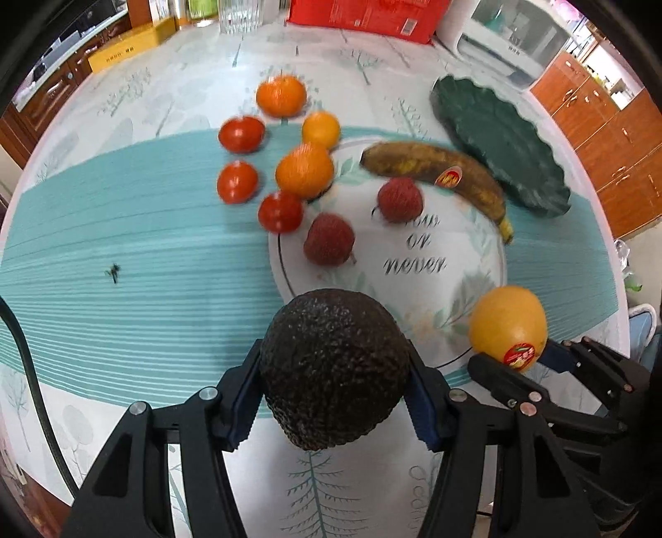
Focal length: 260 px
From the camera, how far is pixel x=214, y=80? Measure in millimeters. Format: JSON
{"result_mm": 204}
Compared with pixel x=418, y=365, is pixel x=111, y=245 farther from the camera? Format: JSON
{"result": true}
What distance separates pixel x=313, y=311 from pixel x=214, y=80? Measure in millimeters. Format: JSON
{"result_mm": 297}
